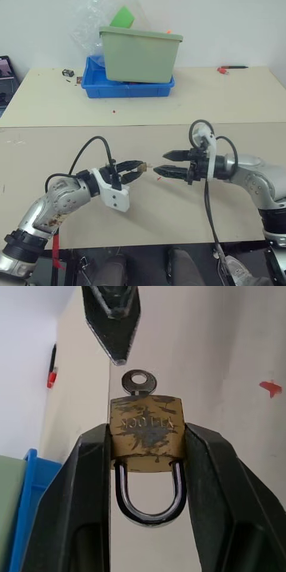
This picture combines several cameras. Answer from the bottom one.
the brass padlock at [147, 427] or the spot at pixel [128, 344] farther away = spot at pixel [128, 344]
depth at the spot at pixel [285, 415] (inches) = 6.1
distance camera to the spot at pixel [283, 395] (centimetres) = 15.8
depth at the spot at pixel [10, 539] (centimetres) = 41.2
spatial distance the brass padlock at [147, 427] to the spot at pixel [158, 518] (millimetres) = 25
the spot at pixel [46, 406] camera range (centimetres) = 75.5
